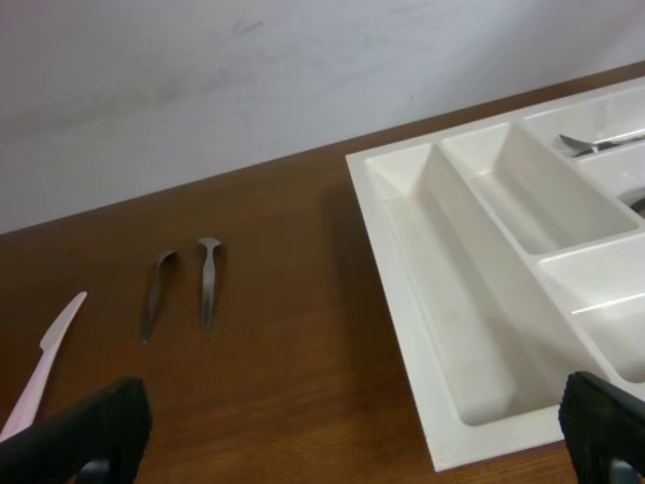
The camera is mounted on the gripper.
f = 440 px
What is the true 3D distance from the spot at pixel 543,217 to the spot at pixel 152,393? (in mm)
347 millimeters

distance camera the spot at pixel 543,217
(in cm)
36.5 centimeters

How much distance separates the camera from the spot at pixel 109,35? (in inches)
21.1 inches

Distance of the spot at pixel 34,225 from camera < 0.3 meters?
No

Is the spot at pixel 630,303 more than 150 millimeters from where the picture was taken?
Yes

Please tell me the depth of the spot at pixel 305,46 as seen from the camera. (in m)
0.550 meters

